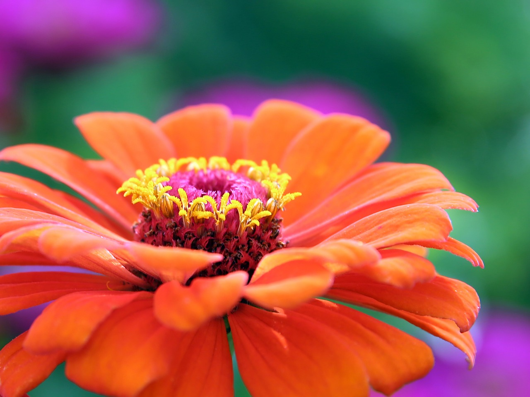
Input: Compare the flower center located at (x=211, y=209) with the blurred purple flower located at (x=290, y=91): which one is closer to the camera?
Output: flower center
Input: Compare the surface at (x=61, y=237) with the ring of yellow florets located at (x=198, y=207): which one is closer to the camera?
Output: surface at (x=61, y=237)
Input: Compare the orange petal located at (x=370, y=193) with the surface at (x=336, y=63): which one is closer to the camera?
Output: orange petal located at (x=370, y=193)
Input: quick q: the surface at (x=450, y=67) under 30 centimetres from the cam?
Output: yep
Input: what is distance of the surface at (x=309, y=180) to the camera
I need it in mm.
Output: 138
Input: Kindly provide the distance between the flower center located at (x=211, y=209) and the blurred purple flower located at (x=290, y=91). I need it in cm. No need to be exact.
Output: 11
